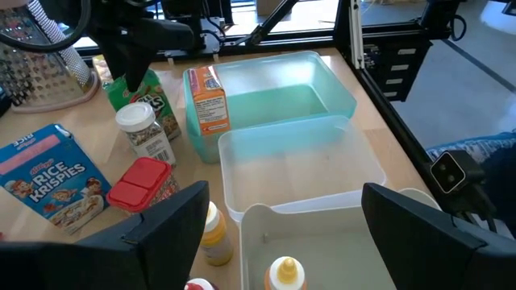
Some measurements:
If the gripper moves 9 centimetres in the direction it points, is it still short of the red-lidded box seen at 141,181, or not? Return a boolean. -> true
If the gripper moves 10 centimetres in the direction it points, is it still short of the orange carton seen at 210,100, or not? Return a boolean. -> true
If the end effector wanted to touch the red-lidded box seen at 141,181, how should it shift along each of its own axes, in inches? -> Move 5.6 inches to the left, 3.1 inches down and 6.3 inches forward.
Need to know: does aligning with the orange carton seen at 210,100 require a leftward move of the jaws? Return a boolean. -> true
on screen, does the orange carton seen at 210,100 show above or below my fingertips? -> In the photo, the orange carton seen at 210,100 is above the fingertips.
